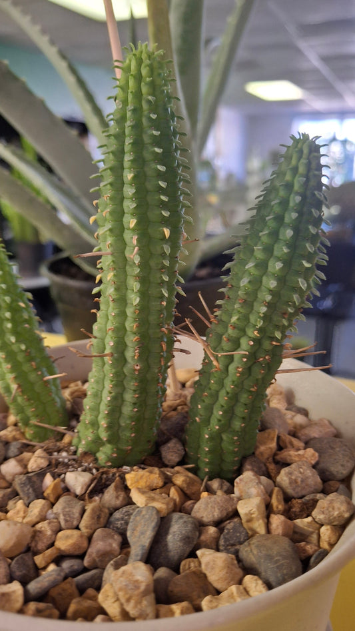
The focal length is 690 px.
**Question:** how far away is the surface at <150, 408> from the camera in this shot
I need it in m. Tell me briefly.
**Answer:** Depth: 0.238m.

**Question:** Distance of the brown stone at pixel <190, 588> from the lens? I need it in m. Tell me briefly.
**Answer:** Roughly 0.201m from the viewpoint.

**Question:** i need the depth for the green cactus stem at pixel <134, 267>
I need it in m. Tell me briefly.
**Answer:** Looks like 0.210m.

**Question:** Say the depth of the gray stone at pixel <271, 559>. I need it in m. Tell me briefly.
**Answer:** Somewhere near 0.206m.

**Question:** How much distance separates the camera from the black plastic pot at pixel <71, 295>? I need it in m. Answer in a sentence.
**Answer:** That's 0.378m.

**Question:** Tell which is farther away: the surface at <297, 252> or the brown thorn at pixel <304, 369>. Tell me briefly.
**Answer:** Probably the brown thorn at pixel <304, 369>.

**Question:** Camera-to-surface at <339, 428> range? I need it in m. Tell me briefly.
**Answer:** 0.275m, roughly.

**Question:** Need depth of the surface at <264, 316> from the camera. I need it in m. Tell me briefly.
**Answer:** Roughly 0.213m from the viewpoint.

